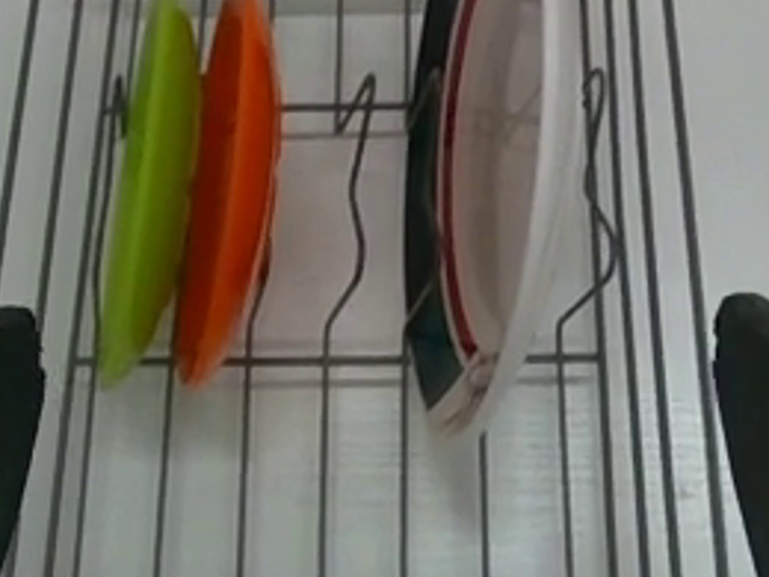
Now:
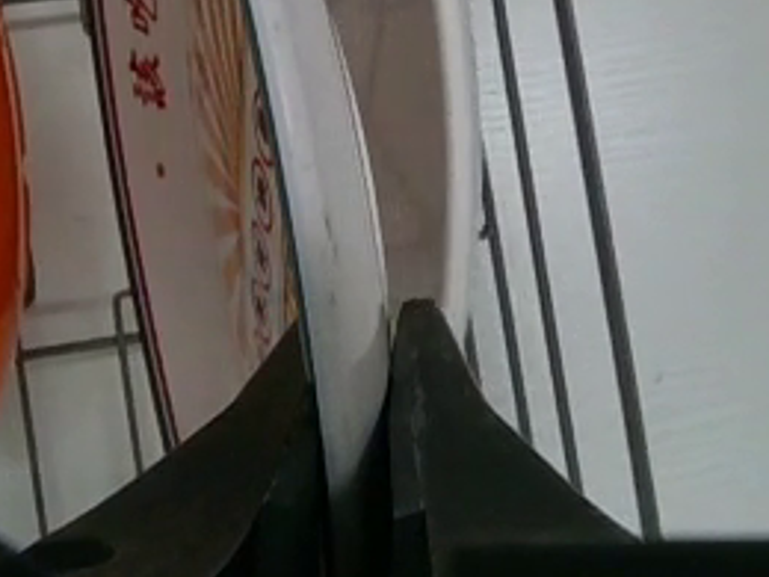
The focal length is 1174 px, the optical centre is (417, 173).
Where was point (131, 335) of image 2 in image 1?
[335, 359]
